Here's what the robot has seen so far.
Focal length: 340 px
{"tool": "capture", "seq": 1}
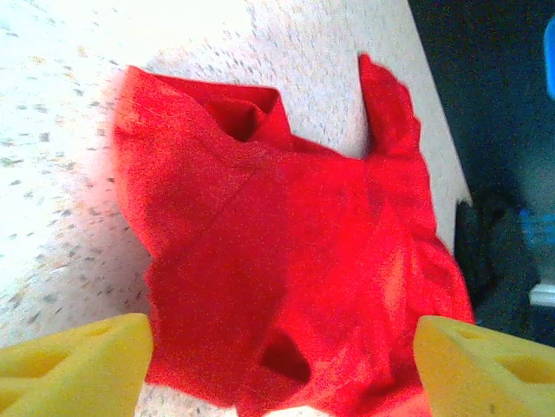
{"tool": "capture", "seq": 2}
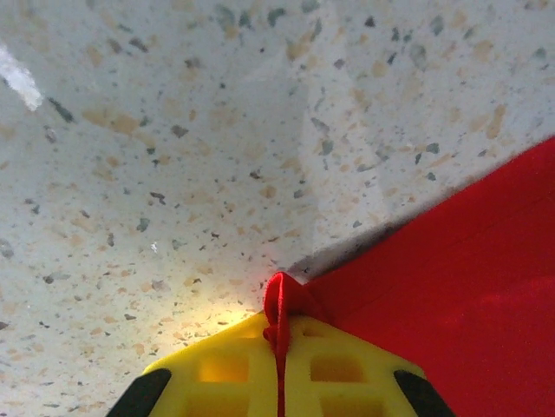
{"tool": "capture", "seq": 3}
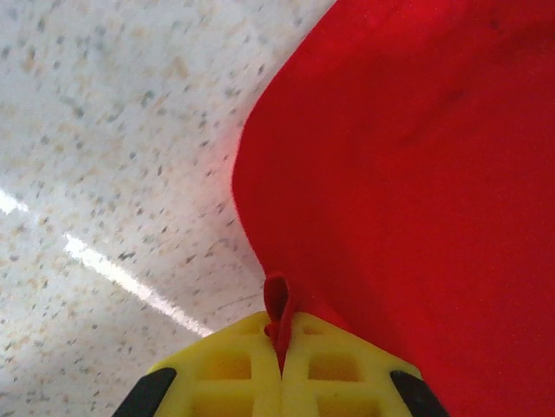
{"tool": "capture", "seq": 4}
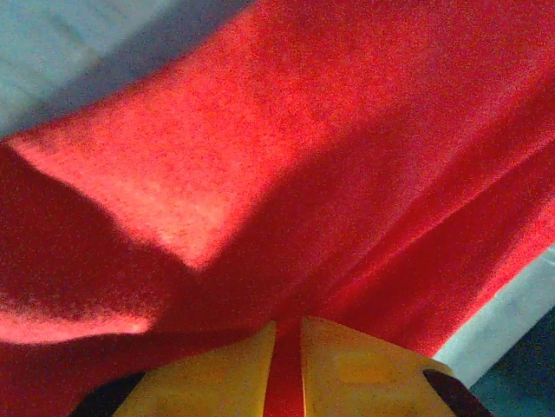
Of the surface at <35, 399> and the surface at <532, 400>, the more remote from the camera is the surface at <532, 400>.
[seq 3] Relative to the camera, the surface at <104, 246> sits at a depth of 14 centimetres.
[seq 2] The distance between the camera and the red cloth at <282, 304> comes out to 8 centimetres.
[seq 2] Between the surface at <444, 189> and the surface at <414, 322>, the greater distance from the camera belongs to the surface at <414, 322>.
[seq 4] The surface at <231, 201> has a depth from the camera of 7 centimetres.
